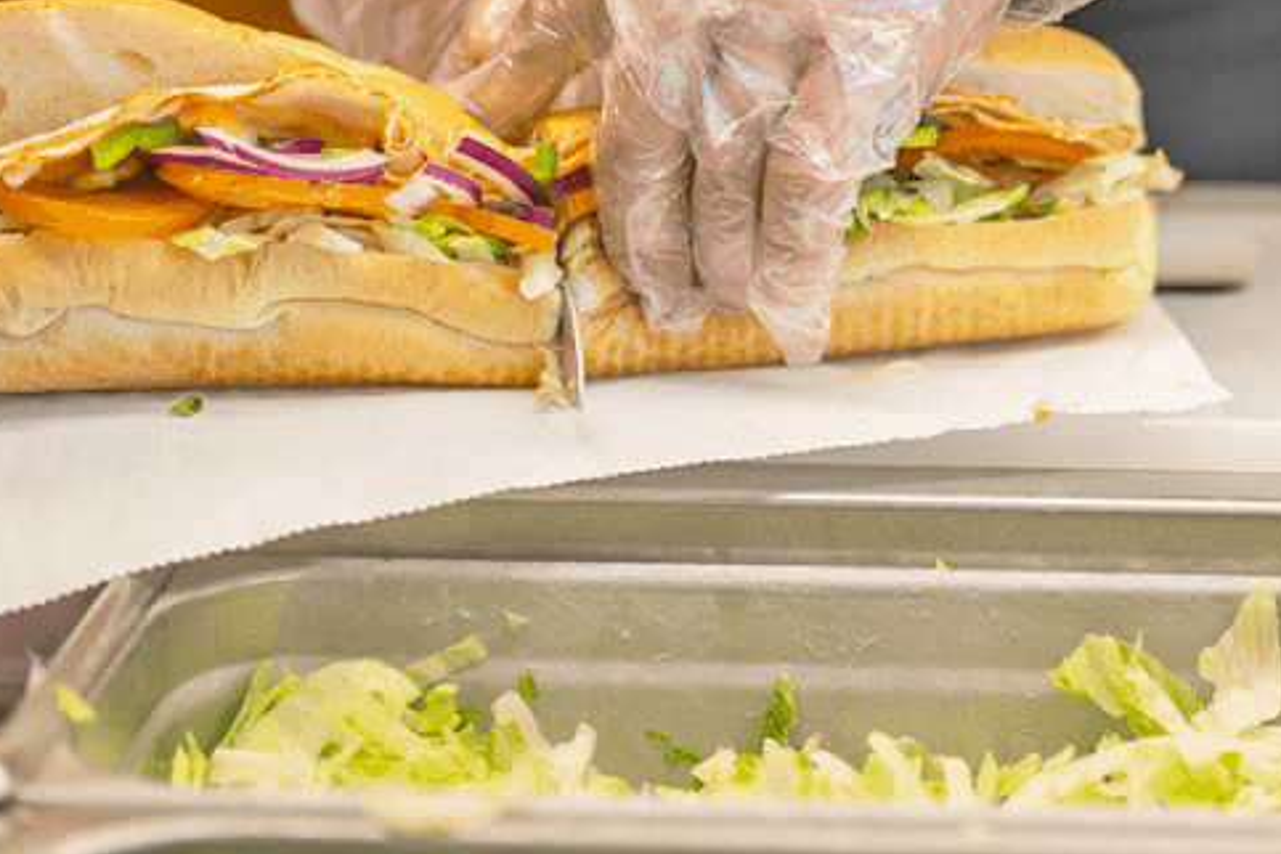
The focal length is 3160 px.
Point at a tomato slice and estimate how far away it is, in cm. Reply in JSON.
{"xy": [274, 192], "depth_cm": 78.4}
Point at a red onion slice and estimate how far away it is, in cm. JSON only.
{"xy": [277, 160], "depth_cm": 78.6}
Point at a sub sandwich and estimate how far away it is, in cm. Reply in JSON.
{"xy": [436, 213], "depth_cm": 79.4}
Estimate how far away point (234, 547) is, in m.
0.724
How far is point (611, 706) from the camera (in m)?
0.730
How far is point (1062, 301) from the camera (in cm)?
82.0
